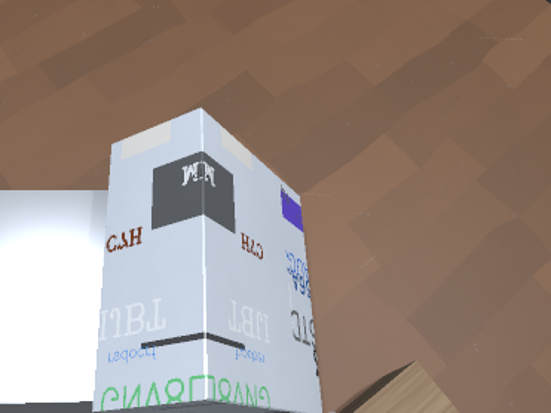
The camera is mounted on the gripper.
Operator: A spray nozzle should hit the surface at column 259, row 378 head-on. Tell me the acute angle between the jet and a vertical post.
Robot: approximately 55°
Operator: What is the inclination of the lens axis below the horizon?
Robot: approximately 62°
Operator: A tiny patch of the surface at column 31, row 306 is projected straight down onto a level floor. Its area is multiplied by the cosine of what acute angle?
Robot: approximately 0°
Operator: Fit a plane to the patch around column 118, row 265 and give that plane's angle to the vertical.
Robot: approximately 55°
